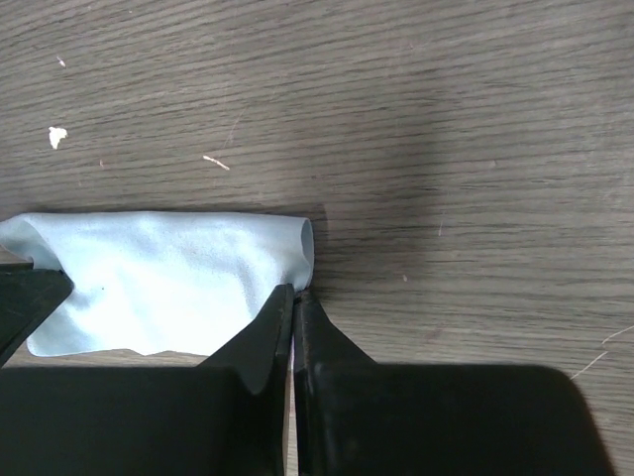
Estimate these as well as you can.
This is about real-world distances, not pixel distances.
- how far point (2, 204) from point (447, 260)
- It comes to 18.0 centimeters.
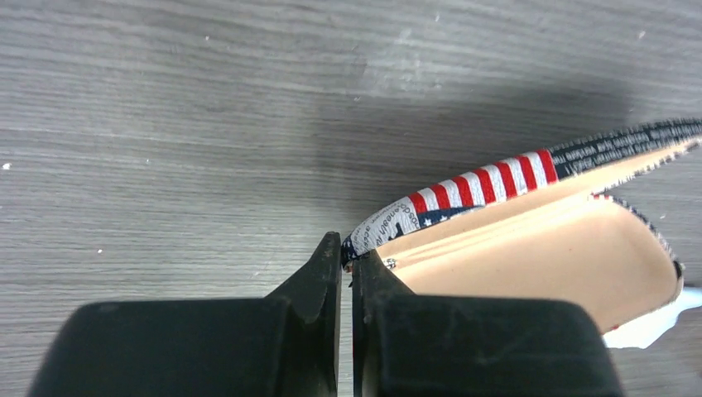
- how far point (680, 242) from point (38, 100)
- It comes to 35.0 centimeters.
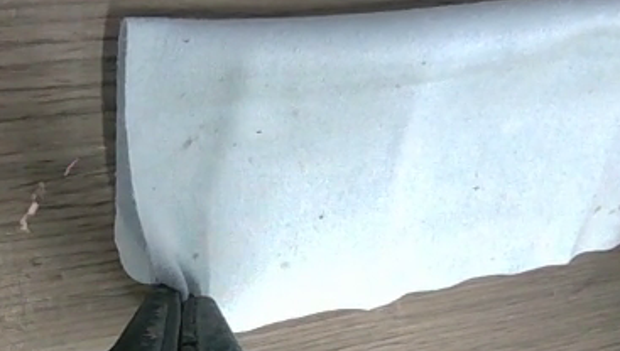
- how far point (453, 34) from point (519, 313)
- It comes to 9.9 centimeters.
